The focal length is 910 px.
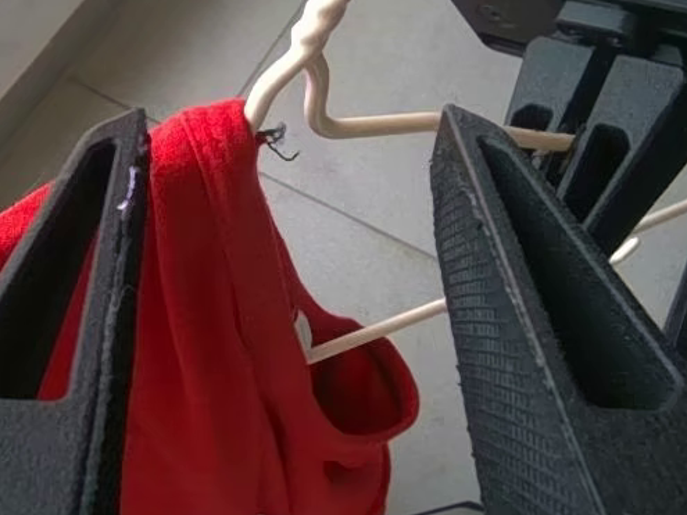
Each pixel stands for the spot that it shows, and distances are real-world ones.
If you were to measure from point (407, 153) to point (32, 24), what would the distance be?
1.747ft

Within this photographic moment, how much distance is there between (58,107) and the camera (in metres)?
1.25

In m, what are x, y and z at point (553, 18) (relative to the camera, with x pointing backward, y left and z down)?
(-0.252, -0.056, -0.065)

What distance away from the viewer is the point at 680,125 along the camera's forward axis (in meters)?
0.23

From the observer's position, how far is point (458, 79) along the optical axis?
1.30m

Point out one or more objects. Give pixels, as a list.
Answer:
- red garment [182,357]

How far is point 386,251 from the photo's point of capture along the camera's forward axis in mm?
1184

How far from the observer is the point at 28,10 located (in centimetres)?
111.0

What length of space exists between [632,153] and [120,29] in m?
1.21

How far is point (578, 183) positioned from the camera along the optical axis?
22.6 centimetres

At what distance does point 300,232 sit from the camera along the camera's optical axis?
119.7cm

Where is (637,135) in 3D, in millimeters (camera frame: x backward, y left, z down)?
(-222, -68, -29)

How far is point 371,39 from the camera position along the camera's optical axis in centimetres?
132.8
